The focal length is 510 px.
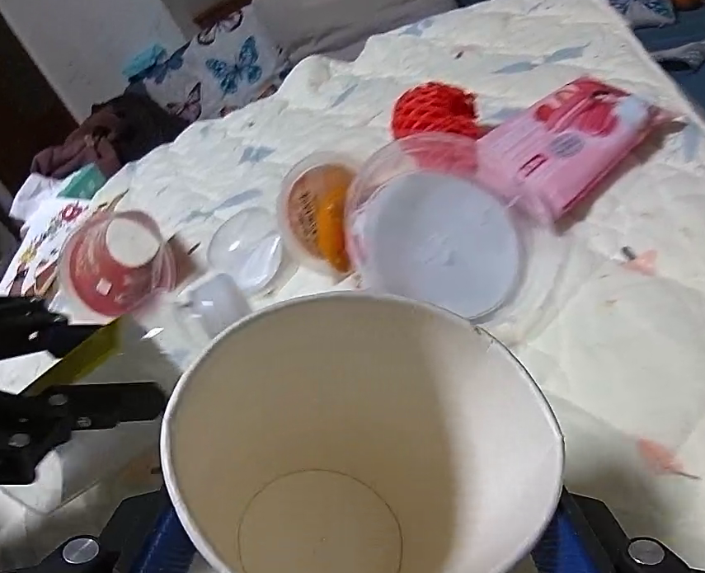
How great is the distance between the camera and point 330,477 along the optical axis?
124mm

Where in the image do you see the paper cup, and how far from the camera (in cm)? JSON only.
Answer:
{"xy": [359, 453], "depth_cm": 12.1}

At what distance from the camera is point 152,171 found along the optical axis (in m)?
0.671

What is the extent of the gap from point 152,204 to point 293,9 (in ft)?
4.024

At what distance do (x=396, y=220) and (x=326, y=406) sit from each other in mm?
127

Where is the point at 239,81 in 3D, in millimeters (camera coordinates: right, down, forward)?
(-392, -716, 1636)

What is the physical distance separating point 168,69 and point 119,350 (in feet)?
5.958

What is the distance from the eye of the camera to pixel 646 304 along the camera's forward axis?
0.604ft

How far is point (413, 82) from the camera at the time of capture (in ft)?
1.530

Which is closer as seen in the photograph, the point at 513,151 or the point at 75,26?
the point at 513,151

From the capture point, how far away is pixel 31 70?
6.456 feet

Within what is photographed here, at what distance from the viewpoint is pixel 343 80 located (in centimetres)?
55.6

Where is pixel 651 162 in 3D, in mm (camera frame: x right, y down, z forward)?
(163, -70, 238)

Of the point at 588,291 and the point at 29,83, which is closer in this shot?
the point at 588,291

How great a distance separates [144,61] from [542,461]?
2.211m

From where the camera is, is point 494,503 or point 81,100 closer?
point 494,503

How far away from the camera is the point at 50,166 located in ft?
5.268

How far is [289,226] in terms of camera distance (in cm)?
27.0
